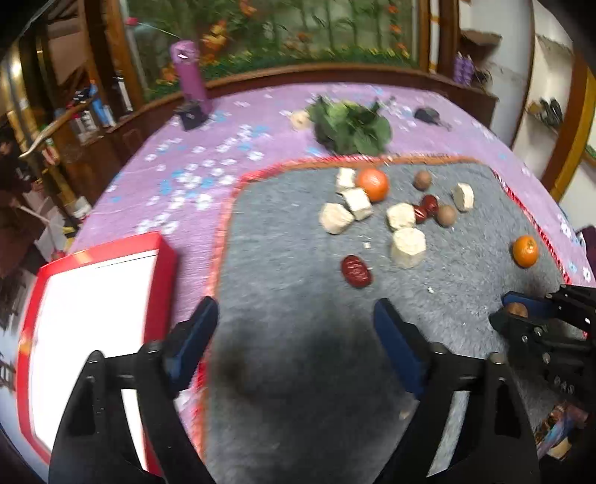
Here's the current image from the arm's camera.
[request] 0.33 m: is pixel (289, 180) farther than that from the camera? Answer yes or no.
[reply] no
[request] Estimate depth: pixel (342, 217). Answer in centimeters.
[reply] Around 19.7 cm.
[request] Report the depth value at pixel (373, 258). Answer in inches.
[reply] Depth: 7.2 in.
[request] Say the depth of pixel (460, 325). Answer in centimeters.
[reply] Approximately 13.6 cm.
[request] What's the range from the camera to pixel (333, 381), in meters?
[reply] 0.127 m or so.
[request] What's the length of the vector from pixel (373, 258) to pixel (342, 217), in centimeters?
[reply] It comes to 4.5 cm.
